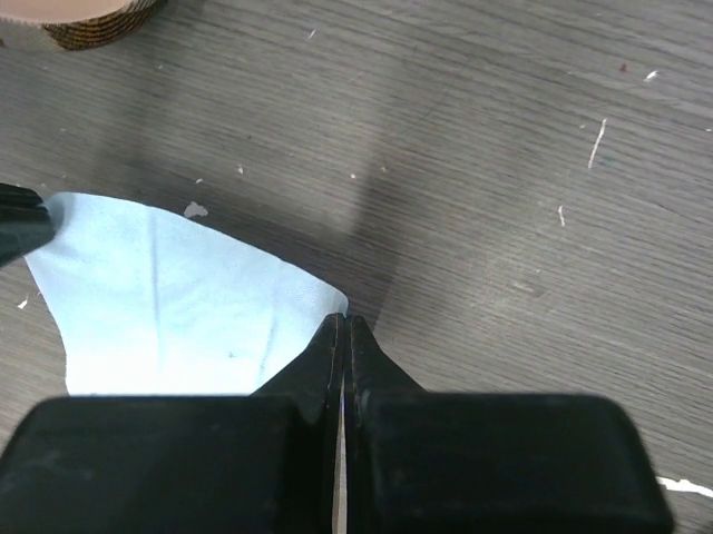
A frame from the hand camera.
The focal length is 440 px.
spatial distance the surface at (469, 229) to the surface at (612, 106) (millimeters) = 62
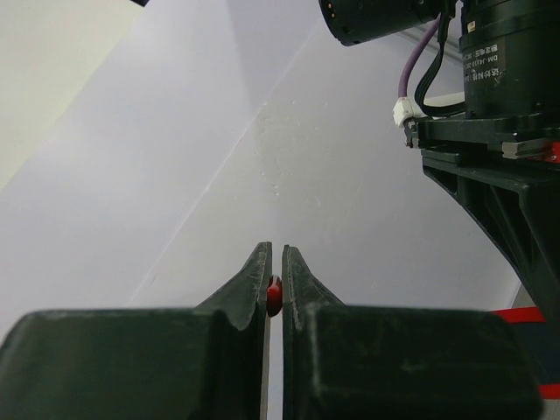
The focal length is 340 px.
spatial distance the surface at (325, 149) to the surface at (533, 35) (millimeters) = 546
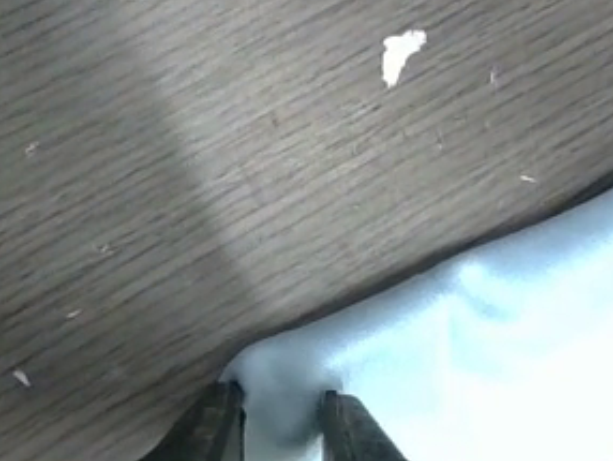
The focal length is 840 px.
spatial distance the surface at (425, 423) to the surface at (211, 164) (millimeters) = 67
